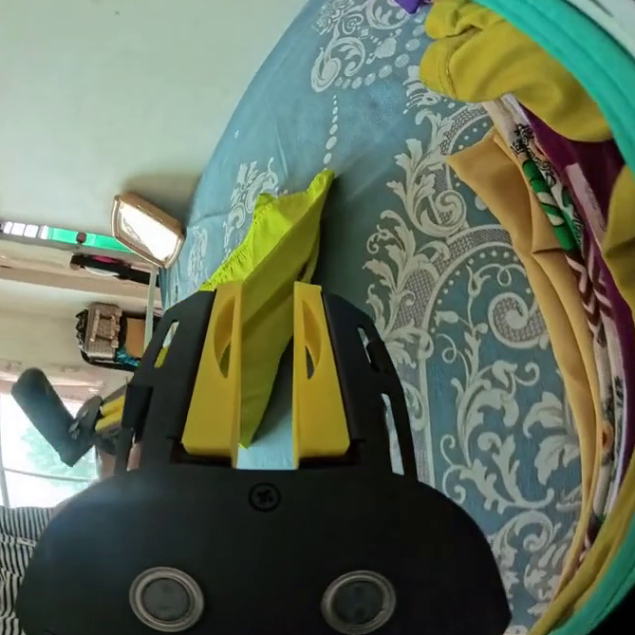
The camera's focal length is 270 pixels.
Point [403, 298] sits 0.220 meters from the camera.
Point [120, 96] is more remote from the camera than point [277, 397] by 0.111 meters.
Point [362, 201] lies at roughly 0.259 meters from the camera.
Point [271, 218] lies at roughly 0.335 meters from the camera.
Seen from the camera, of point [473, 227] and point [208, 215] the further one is point [208, 215].
